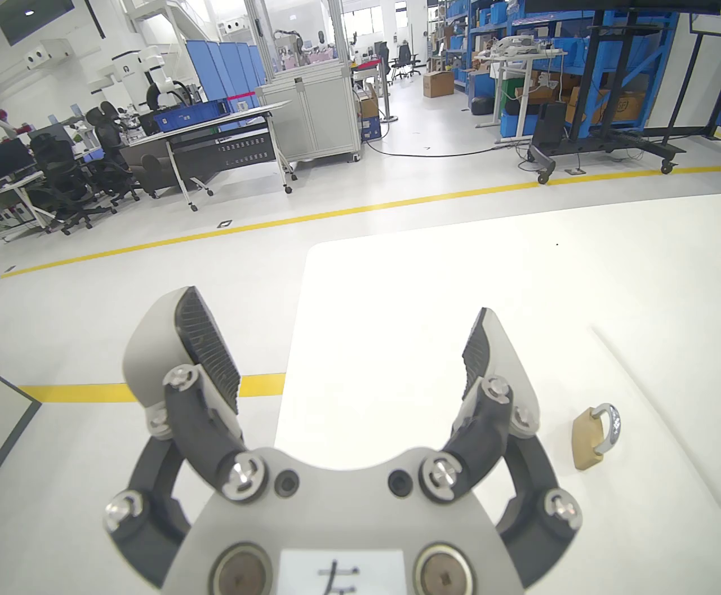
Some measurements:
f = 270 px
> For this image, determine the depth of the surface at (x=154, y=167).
Maybe 276 cm.
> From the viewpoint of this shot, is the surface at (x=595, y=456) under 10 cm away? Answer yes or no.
no
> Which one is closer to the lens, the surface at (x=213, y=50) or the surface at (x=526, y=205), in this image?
The surface at (x=526, y=205).
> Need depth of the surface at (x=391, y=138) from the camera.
Depth: 315 cm.
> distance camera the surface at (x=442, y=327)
Its depth is about 34 cm.
